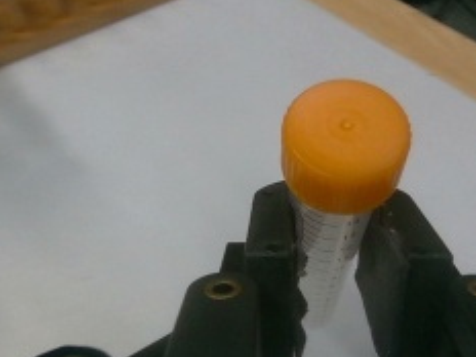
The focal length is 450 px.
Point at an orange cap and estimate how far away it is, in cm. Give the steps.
Location: (347, 134)
Edge pixels: (345, 81), (345, 212)
Size in the image = 212 - 81 = 131 px
True size ≈ 1.8 cm
Distance from the camera = focal length * true size / size in the image = 450 * 1.8 / 131 = 6.2 cm
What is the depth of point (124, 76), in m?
0.336
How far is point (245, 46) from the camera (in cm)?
36.4
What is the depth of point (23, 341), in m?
0.217
